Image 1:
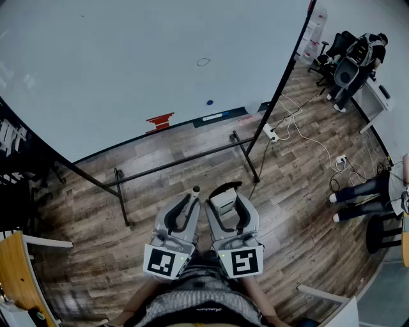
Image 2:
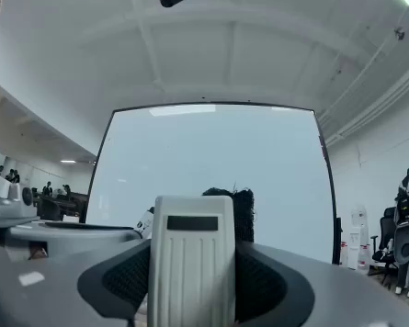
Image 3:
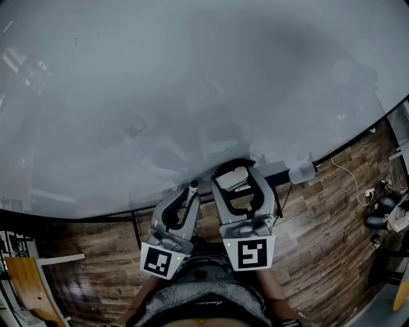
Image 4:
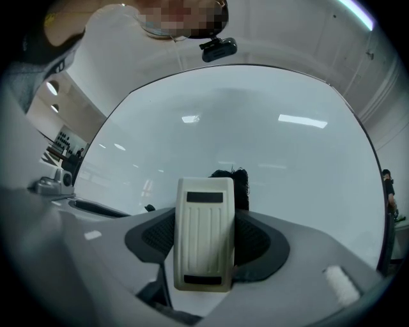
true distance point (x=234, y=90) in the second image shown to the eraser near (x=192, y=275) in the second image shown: 249.6 centimetres
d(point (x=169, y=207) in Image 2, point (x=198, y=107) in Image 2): 77.4 centimetres
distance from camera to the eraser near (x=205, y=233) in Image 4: 7.7 centimetres
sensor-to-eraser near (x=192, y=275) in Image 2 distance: 7.3 centimetres
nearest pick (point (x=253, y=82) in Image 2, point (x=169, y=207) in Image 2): point (x=169, y=207) in Image 2
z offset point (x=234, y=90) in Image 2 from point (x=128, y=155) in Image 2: 145.4 centimetres
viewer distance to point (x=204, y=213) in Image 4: 8.5 centimetres
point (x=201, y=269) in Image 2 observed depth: 7.6 centimetres
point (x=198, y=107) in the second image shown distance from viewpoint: 78.1 centimetres
